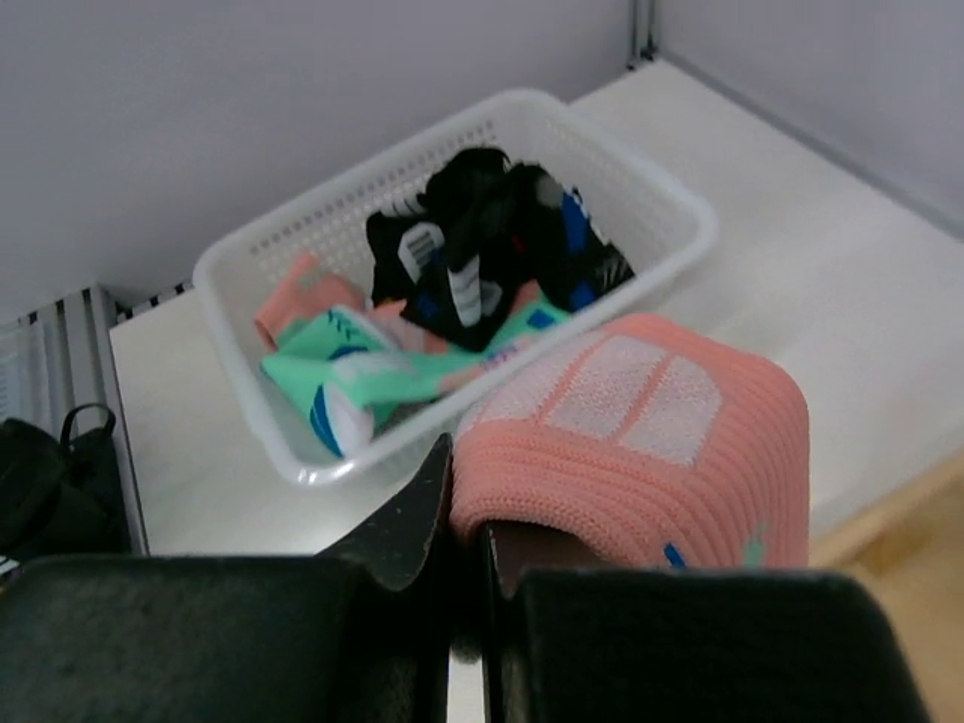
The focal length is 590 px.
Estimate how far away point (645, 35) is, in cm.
74.3
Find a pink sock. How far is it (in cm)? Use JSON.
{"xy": [651, 440], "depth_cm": 10.2}
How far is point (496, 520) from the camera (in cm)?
9.2
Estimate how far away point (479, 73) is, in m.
0.693
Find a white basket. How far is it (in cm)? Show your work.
Location: (665, 226)
Edges: (242, 405), (628, 147)
Size in the image = sqrt((628 - 242)**2 + (405 - 147)**2) = 464 px
Physical size ~ 35.0 cm
Distance = focal length * physical size / size in the image = 590 * 35.0 / 464 = 44.5 cm
